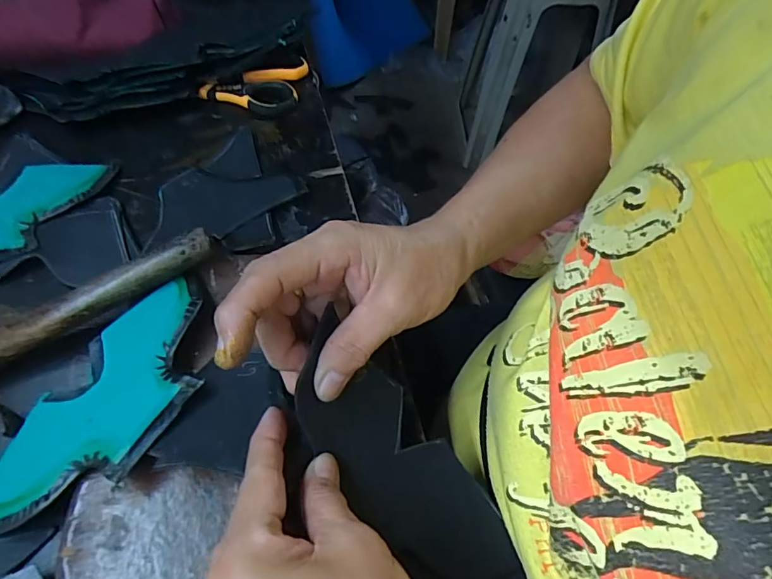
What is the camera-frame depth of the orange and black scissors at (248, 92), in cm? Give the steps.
Opposite edges: (198, 97), (310, 67)
Real span across the view ≈ 11.4 cm
Apparent span = √((310 - 198)² + (97 - 67)²) = 116 px
Focal length ≈ 480 px
Depth = focal length · real span / apparent span = 480 · 11.4 / 116 = 47.2 cm
